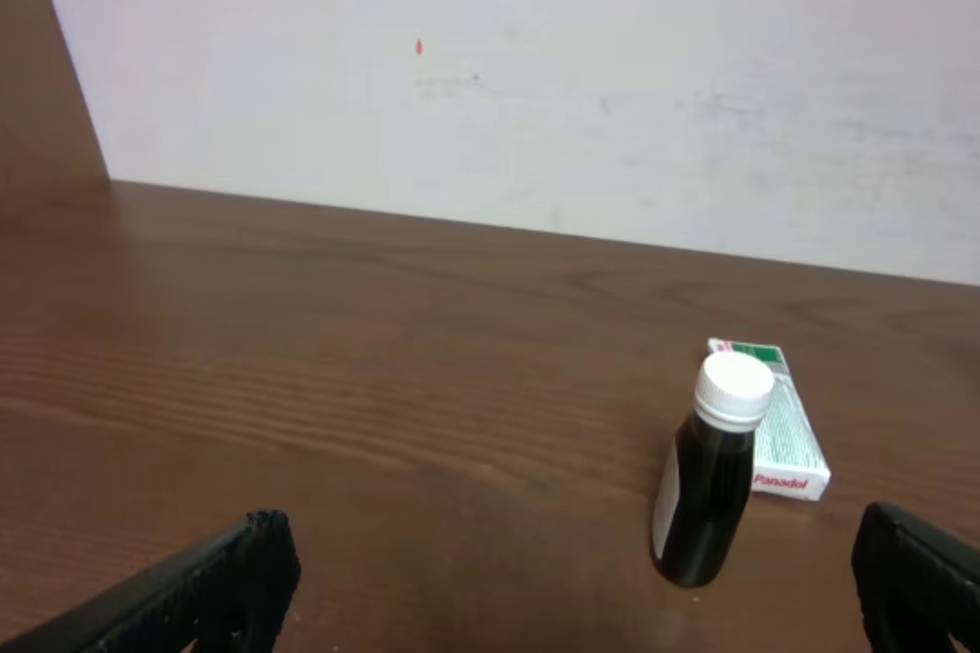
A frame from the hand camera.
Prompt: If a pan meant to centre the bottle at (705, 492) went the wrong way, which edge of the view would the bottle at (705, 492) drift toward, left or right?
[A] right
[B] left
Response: A

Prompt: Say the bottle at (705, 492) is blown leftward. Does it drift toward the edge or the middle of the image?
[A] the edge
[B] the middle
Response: B

